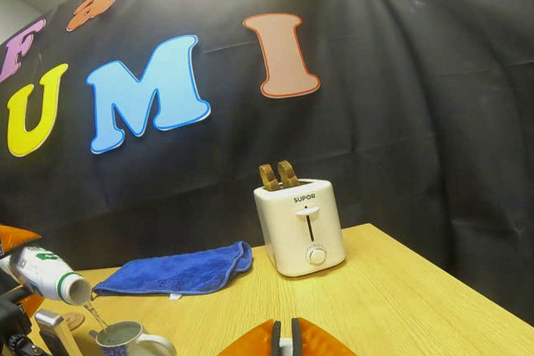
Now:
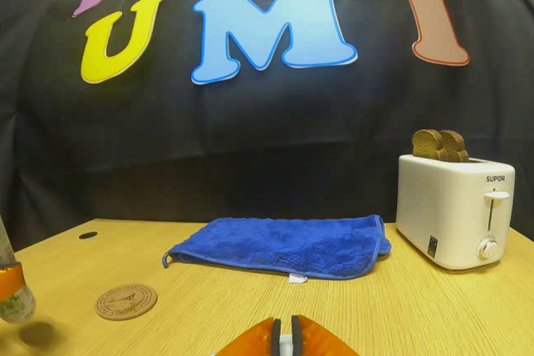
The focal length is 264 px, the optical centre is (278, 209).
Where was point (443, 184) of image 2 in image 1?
[265, 211]
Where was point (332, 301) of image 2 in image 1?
[192, 310]
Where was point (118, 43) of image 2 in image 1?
[33, 117]
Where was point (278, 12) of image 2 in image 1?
[149, 80]
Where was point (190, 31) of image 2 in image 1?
[86, 102]
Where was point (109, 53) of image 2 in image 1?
[27, 127]
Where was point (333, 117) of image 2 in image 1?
[199, 166]
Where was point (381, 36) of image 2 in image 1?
[234, 84]
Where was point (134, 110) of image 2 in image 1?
[54, 179]
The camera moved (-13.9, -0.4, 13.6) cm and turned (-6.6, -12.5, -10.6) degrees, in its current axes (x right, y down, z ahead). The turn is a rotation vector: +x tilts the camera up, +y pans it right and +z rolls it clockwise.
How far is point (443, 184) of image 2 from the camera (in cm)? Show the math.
Same point in image 1: (265, 211)
Lens distortion: too large to triangulate
Estimated depth ≈ 30.0 cm
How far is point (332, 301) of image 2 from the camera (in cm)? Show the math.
Same point in image 1: (192, 310)
Lens distortion: too large to triangulate
Estimated depth ≈ 28.4 cm
